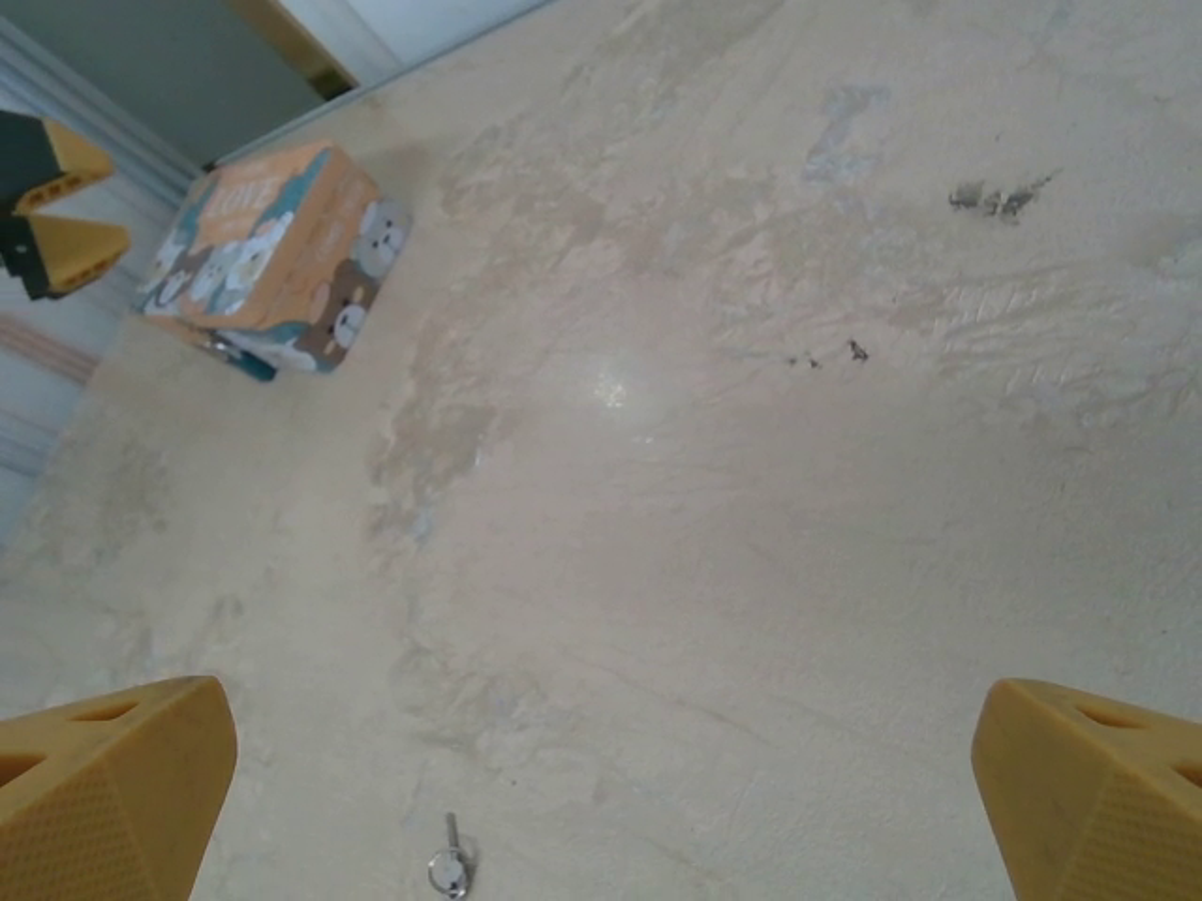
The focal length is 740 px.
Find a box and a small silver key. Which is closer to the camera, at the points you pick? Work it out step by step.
Box: pixel (277, 254), depth ≈ 42.7 cm
Small silver key: pixel (447, 871), depth ≈ 27.3 cm
Compare the depths: 27.3 < 42.7
Closer: small silver key
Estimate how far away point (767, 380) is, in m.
0.291
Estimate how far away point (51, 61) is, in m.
0.747
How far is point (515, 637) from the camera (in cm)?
30.4
